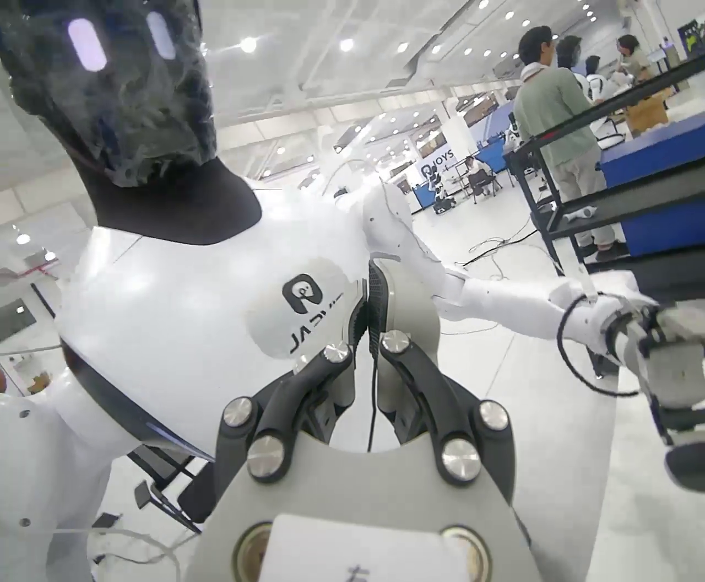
The 3D distance between pixel [502, 274] and pixel [402, 344] comes to 3211 mm.
Of pixel [402, 344] and pixel [136, 414], nearest the camera position is pixel [402, 344].
When pixel [85, 318] and pixel [286, 478] are compared by camera distance, the farther is pixel [85, 318].
Along the optical axis, pixel [502, 274] is offset behind pixel [569, 390] by 1694 mm.
Pixel [550, 451] and pixel [85, 318] are 1435 mm apart.
The depth of pixel [550, 451] is 1002 mm.
